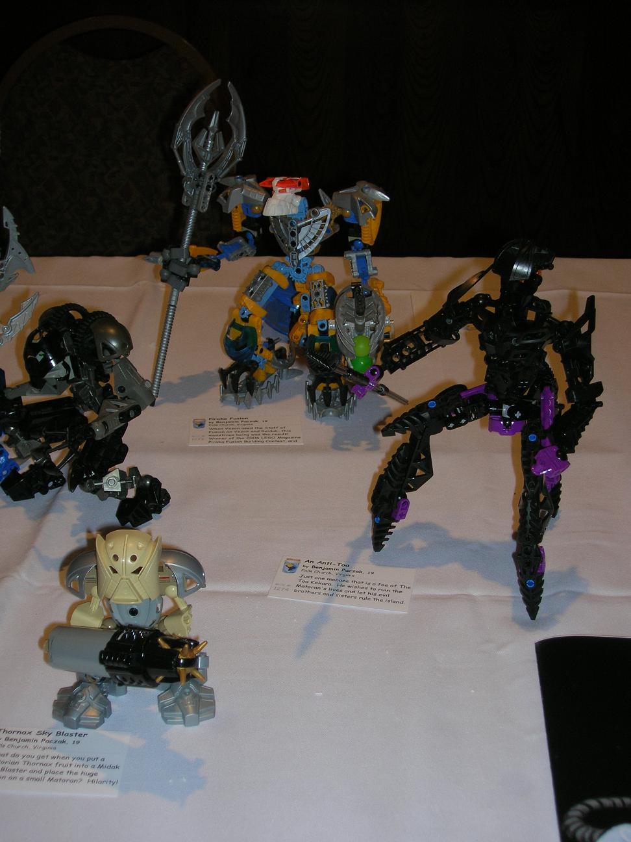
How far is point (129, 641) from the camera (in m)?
0.621
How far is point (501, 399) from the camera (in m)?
0.689
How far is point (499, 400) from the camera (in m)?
0.689
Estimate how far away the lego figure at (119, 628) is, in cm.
65.2
